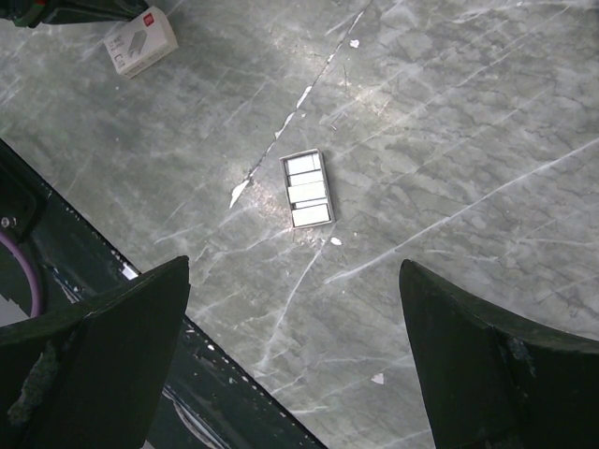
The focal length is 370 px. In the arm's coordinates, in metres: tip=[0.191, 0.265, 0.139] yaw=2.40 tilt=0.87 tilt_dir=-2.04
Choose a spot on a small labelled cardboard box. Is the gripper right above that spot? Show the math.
Small labelled cardboard box: at (146, 39)
Where the gripper would land: (354, 240)
Offset right in the picture ≈ -0.165 m
Offset up in the picture ≈ 0.159 m
Picture right, in the arm's axes = (cos(yaw), sin(yaw)) = (cos(2.40), sin(2.40)) = (-0.737, 0.675)
Picture up, in the arm's axes = (-sin(yaw), cos(yaw)) = (-0.675, -0.737)
Move = offset right * picture right + offset up * picture up = -0.165 * (-0.737, 0.675) + 0.159 * (-0.675, -0.737) = (0.014, -0.229) m
Goal = tip + move = (0.191, 0.265) + (0.014, -0.229) = (0.205, 0.036) m
Length of the move = sqrt(0.014^2 + (-0.229)^2) = 0.229 m
Lined up (within 0.02 m)? 0.229 >= 0.02, so no
